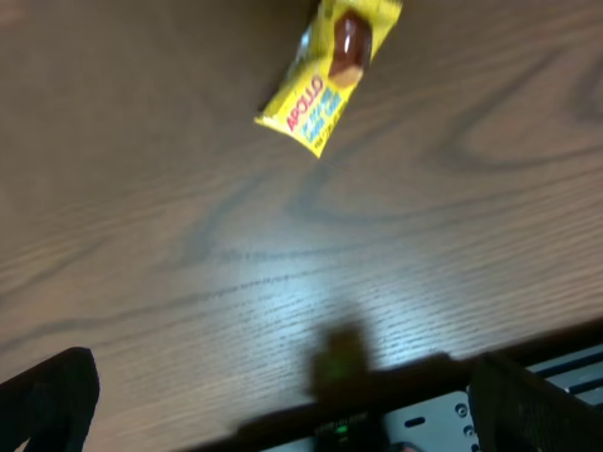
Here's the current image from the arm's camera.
Getting the TCP in line with the yellow packet at (x=351, y=25) takes 4.5 cm right and 7.3 cm up.
Ignoring sideways offset, the yellow packet at (x=351, y=25) is ahead of the fingertips along the approach axis by 22.1 cm.
